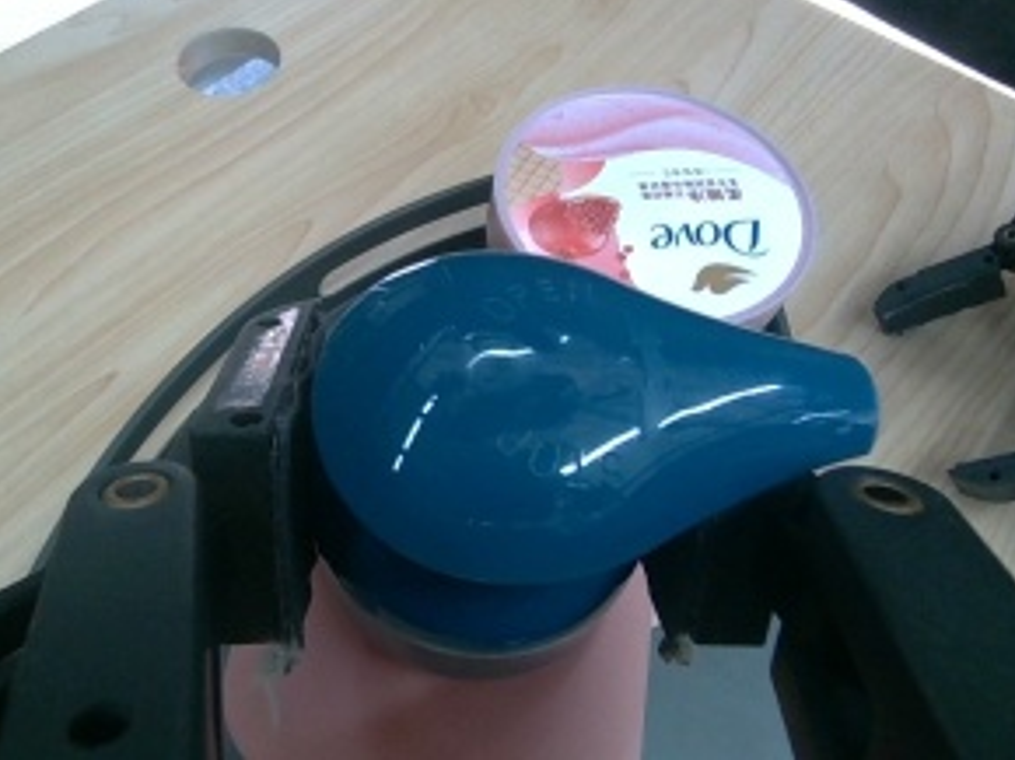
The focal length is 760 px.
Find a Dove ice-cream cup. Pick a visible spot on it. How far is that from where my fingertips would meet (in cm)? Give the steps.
Where the fingertips would meet: pixel (460, 391), depth ≈ 11.4 cm
Dove ice-cream cup: pixel (656, 204), depth ≈ 22.6 cm
Ahead = object depth - fingertip depth = 22.6 - 11.4 = 11.2 cm
Right of the fingertips ≈ 6.8 cm
Down from the fingertips ≈ -4.8 cm
Straight-line distance = sqrt(ahead^2 + right^2 + down^2) = sqrt(11.2^2 + 6.8^2 + (-4.8)^2) = 14.0 cm
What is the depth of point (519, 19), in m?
0.386
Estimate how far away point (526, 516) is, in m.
0.071
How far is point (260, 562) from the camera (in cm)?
7.8
